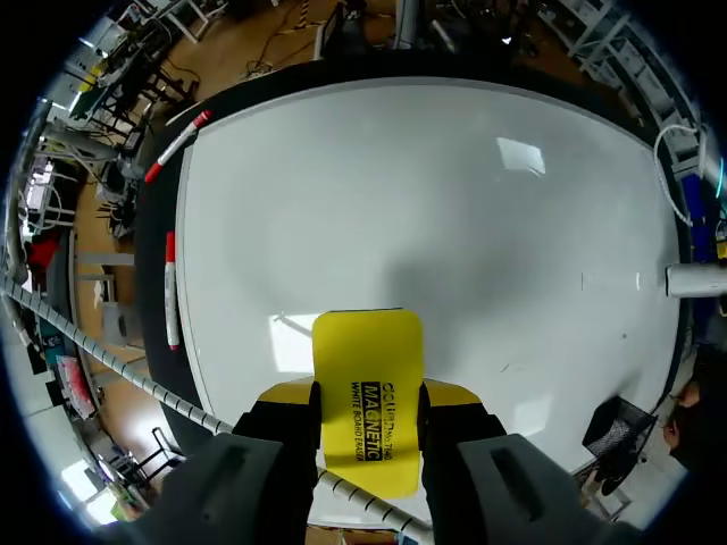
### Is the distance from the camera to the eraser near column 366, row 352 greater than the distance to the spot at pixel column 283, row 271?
No

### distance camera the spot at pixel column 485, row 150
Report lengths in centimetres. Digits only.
18.9

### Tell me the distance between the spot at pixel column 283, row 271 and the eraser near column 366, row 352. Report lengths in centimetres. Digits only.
13.9

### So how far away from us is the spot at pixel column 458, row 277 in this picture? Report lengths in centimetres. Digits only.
19.4

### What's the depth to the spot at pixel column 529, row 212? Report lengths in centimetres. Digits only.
18.7

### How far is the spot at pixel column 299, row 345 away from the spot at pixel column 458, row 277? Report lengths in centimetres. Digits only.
15.2

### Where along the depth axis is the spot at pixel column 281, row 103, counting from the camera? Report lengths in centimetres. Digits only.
20.3

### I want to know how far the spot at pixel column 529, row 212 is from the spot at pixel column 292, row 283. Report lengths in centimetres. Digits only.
23.3

